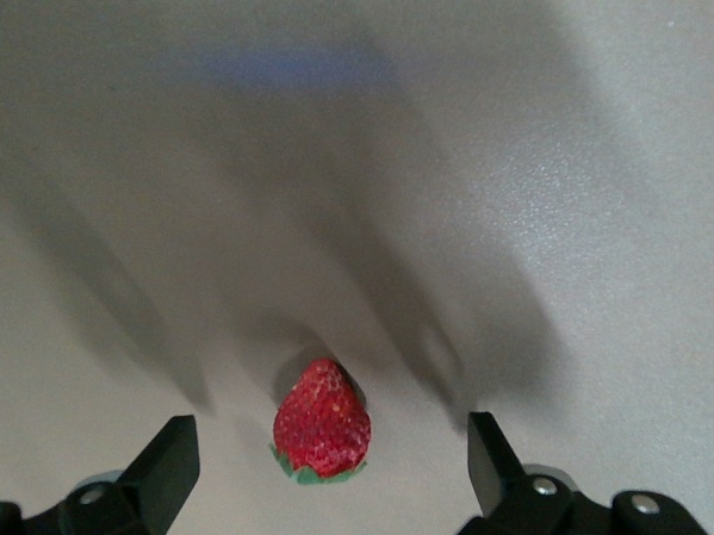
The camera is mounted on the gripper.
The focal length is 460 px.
range to the strawberry at (321, 423) (centimeters): 13.9
distance camera to the spot at (148, 297) (centimeters): 15.4
sensor-to-spot at (88, 101) distance (centimeters): 13.4
distance from camera to the spot at (305, 456) (centimeters): 13.7
depth of the spot at (535, 280) (centimeters): 13.2
distance camera to the spot at (19, 155) (centimeters): 14.4
distance between the strawberry at (321, 423) and the spot at (148, 297) (centimeters): 7.1
range to the spot at (180, 461) (centimeters): 13.8
